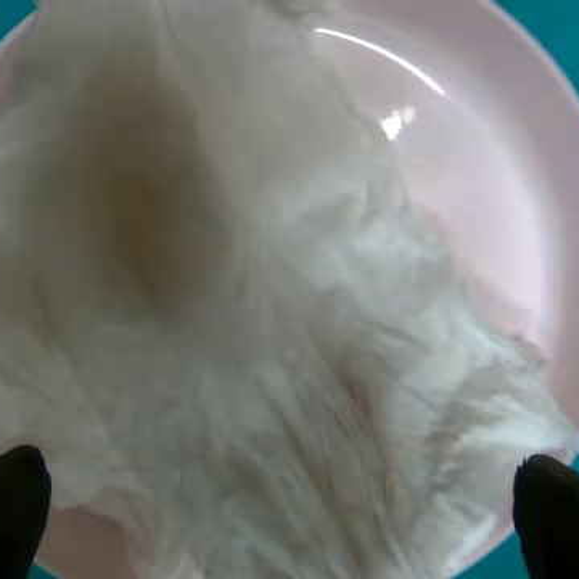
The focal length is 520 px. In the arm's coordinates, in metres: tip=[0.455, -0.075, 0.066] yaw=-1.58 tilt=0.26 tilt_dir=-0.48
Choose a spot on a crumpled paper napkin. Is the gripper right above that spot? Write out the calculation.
Crumpled paper napkin: at (221, 354)
Going straight down, the gripper lands at: (260, 377)
Error right in the picture ≈ -0.010 m
Error up in the picture ≈ 0.006 m
Picture right, in the arm's axes = (cos(yaw), sin(yaw)) = (cos(-1.58), sin(-1.58)) = (-0.009, -1.000)
Picture up, in the arm's axes = (-sin(yaw), cos(yaw)) = (1.000, -0.009)
Move = error right × picture right + error up × picture up = -0.010 × (-0.009, -1.000) + 0.006 × (1.000, -0.009) = (0.006, 0.010) m
New position = tip + move = (0.455, -0.075) + (0.006, 0.010) = (0.461, -0.065) m
Distance to move = √(0.006² + 0.010²) = 0.012 m
Lined up (within 0.02 m)? 0.012 < 0.02, so yes
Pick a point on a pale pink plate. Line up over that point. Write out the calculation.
Pale pink plate: at (525, 193)
Going straight down, the gripper lands at: (260, 377)
Error right in the picture ≈ 0.079 m
Error up in the picture ≈ 0.049 m
Picture right, in the arm's axes = (cos(yaw), sin(yaw)) = (cos(-1.58), sin(-1.58)) = (-0.009, -1.000)
Picture up, in the arm's axes = (-sin(yaw), cos(yaw)) = (1.000, -0.009)
Move = error right × picture right + error up × picture up = 0.079 × (-0.009, -1.000) + 0.049 × (1.000, -0.009) = (0.048, -0.079) m
New position = tip + move = (0.455, -0.075) + (0.048, -0.079) = (0.503, -0.154) m
Distance to move = √(0.048² + (-0.079)²) = 0.092 m
Lined up before moving (within 0.02 m)? 0.092 ≥ 0.02, so no
